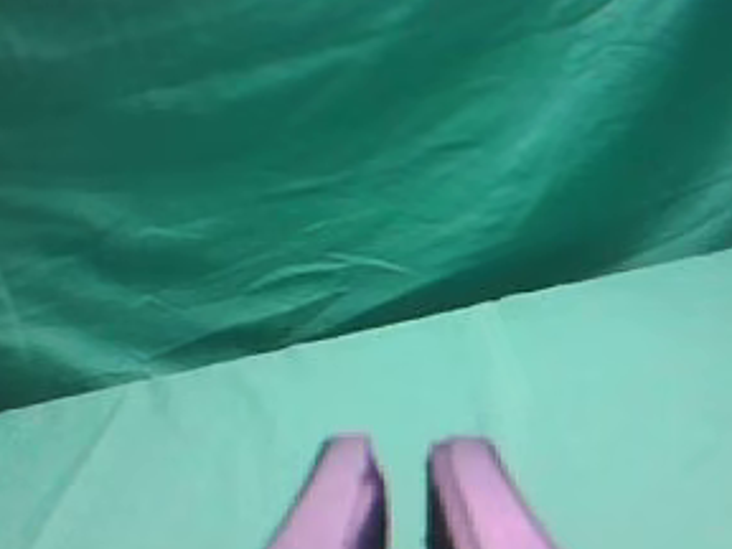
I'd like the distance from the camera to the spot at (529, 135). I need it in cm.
73 cm
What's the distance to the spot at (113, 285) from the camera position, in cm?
82 cm
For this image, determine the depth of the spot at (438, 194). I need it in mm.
759 mm
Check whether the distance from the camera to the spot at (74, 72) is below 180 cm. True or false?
True
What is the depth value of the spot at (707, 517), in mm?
493 mm
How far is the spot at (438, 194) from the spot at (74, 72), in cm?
23 cm
